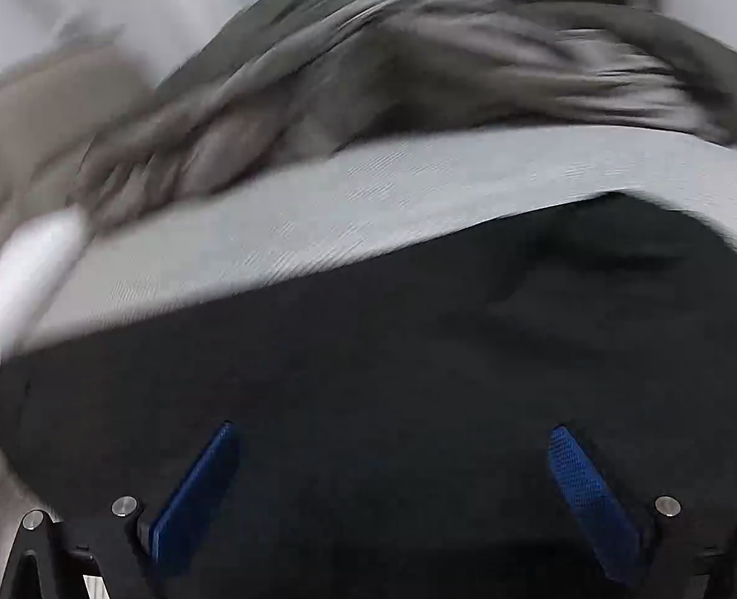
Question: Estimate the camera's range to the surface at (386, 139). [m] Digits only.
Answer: 0.625

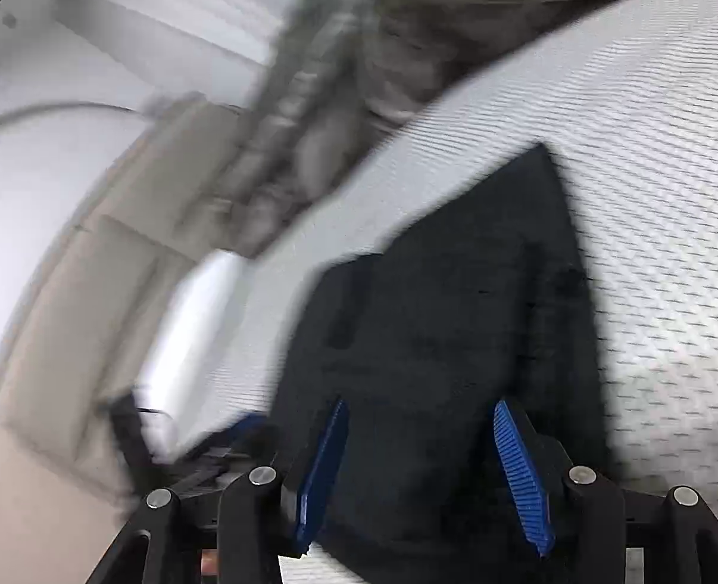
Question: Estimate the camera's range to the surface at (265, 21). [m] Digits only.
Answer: 1.628

